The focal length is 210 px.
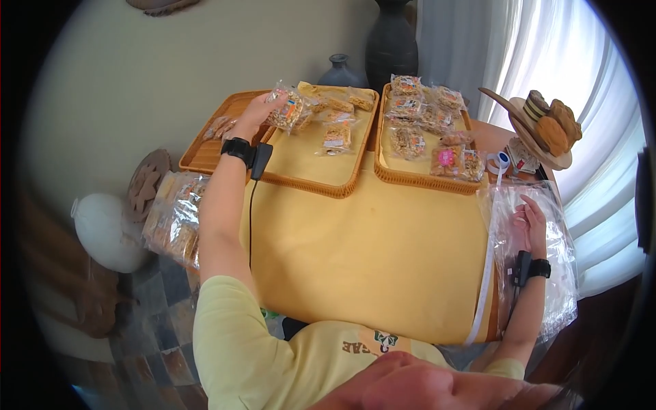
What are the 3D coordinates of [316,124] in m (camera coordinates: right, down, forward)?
(-0.044, -0.195, 0.520)

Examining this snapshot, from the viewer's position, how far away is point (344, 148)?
44.9 centimetres

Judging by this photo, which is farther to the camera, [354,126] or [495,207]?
[354,126]

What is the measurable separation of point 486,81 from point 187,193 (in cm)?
154.4

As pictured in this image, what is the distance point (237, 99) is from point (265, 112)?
1.292 feet

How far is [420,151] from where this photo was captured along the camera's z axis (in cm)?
42.6

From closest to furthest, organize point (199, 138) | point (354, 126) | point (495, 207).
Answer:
point (495, 207), point (354, 126), point (199, 138)

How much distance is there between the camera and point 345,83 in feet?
3.97

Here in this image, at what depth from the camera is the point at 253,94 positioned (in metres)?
0.62

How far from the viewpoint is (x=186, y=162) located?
530mm

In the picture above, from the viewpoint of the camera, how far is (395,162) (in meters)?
0.44

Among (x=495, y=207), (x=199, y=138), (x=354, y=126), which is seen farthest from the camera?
(x=199, y=138)

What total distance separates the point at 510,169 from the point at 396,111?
344 millimetres

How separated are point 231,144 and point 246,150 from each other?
3.0 centimetres

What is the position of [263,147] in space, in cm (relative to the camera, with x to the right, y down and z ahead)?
(-12.8, -9.5, 36.2)

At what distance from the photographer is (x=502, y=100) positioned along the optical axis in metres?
0.32

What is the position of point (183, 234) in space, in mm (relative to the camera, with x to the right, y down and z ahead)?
(-312, 73, 351)

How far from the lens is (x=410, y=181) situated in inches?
15.91

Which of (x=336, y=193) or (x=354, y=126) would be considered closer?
(x=336, y=193)

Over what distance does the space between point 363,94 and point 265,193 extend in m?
0.37

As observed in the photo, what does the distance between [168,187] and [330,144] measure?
432 mm

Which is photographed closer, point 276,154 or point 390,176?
point 390,176

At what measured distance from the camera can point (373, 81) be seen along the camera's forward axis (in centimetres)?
131.0
